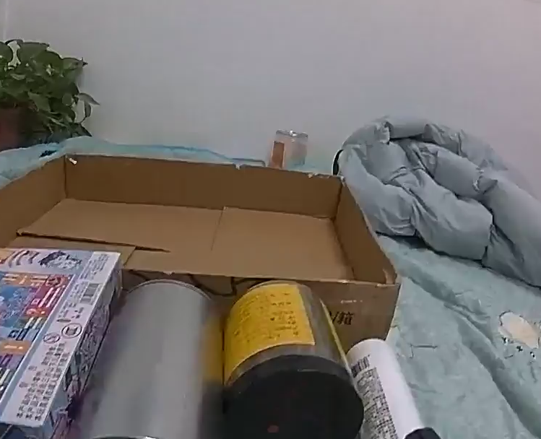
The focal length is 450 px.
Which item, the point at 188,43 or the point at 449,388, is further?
the point at 188,43

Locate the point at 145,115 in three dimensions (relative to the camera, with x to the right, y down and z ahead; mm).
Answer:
(-322, -284, 1132)

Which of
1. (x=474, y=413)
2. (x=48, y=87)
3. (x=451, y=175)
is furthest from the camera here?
(x=48, y=87)

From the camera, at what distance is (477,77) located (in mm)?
1070

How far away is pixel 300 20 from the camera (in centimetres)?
105.9

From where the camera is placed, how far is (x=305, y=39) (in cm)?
107.2

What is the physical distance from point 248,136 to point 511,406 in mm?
929

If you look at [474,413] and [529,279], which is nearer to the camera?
[474,413]

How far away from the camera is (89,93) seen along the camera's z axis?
1118mm

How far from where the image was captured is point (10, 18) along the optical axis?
105.7 cm

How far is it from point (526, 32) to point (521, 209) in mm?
773

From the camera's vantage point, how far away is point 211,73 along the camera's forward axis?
43.36 inches

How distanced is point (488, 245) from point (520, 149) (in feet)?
2.259

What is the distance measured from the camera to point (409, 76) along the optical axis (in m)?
1.083

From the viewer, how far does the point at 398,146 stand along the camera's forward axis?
727 mm

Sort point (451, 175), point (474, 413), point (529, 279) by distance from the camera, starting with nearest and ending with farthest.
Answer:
point (474, 413) < point (529, 279) < point (451, 175)

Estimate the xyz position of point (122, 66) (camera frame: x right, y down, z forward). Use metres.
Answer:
(-0.379, -0.423, 1.100)

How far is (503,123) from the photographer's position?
3.593 feet

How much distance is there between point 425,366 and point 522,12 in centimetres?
113.7

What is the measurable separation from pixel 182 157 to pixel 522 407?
98.8cm

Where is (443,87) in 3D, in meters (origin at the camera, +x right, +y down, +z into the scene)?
(0.461, -0.360, 1.084)

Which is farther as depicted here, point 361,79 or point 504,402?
point 361,79

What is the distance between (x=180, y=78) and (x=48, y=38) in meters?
0.411
